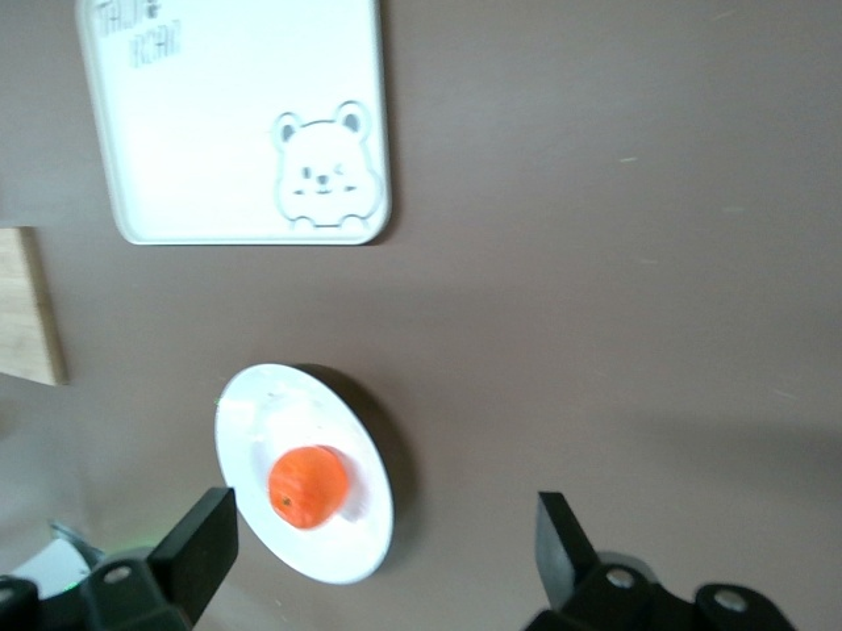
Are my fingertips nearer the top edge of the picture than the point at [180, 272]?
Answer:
no
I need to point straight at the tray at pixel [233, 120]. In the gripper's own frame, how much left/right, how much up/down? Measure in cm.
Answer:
left by 16.2 cm, up by 20.5 cm
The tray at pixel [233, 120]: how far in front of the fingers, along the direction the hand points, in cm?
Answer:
roughly 33.0 cm
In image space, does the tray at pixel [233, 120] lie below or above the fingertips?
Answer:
above
